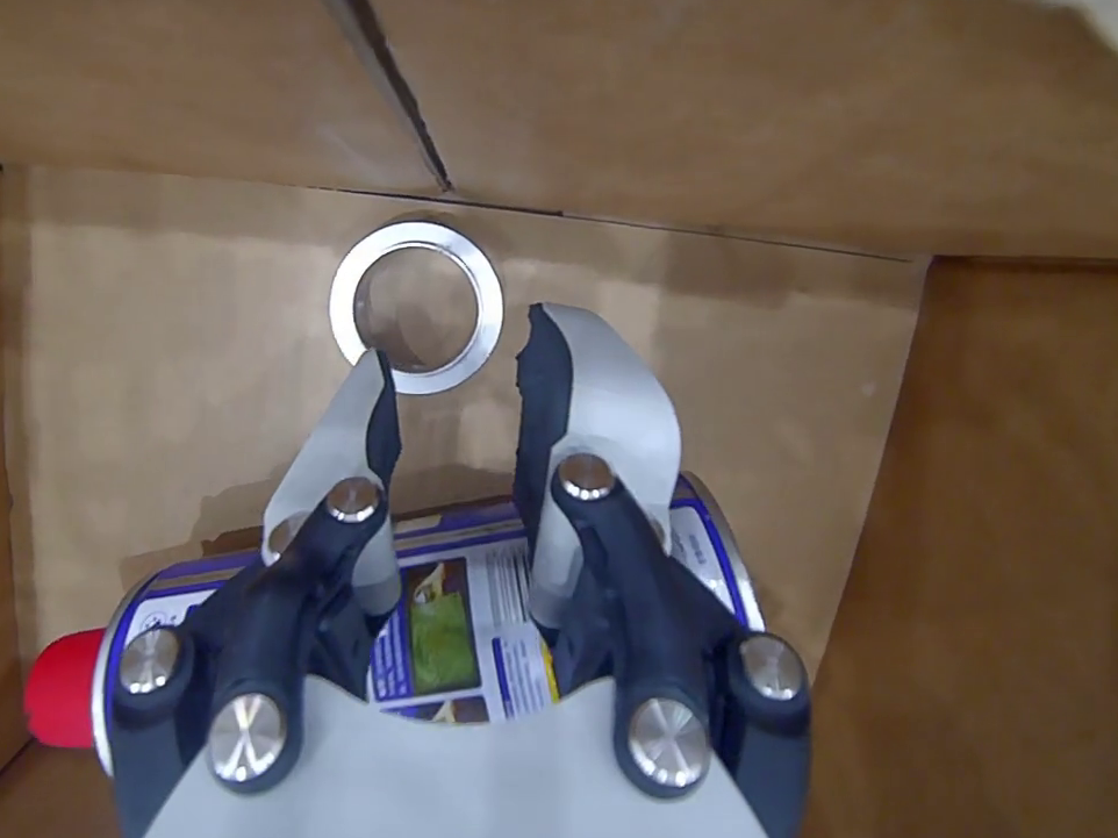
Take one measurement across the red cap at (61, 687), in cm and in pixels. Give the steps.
Real size ~ 3.1 cm
Endpoints: (56, 746), (67, 634)
Apparent size = sqrt((67 - 56)**2 + (746 - 634)**2) = 113 px
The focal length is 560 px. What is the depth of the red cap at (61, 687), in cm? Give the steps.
Distance = focal length * real size / apparent size = 560 * 3.1 / 113 = 15.4 cm
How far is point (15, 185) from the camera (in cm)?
16.9
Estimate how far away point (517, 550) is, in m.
0.13
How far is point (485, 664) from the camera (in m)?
0.12
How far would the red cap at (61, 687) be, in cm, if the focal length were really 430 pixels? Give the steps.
Distance = focal length * real size / apparent size = 430 * 3.1 / 113 = 11.8 cm
